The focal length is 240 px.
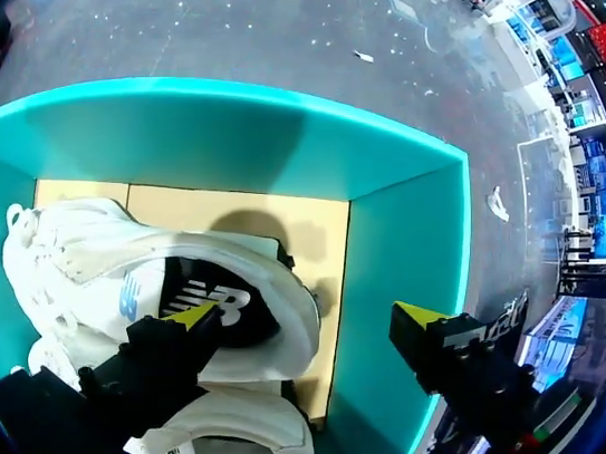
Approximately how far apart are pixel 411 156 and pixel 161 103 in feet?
0.382

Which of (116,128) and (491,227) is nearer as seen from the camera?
(116,128)

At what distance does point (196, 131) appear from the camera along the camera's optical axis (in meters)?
0.092

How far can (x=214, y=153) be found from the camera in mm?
117

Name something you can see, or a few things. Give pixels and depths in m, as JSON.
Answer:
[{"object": "box wall", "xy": [413, 233], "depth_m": 0.140}]

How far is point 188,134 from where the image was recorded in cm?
9.4

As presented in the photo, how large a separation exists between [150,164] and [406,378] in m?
0.220

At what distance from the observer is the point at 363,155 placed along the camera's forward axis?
0.115 m

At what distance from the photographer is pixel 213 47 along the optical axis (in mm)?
200

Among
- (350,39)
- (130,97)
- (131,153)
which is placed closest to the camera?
(130,97)

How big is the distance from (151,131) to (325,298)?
198 millimetres

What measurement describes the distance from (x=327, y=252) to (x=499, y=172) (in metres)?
0.429

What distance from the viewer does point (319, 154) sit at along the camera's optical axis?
11.7 cm

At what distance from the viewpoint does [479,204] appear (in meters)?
0.320

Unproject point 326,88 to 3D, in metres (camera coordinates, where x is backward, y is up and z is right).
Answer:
(-0.240, 0.160, 0.027)

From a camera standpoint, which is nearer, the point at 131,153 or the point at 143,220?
the point at 131,153

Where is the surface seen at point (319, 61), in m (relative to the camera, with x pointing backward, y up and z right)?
(-0.239, 0.202, 0.020)

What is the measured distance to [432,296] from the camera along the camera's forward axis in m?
0.118
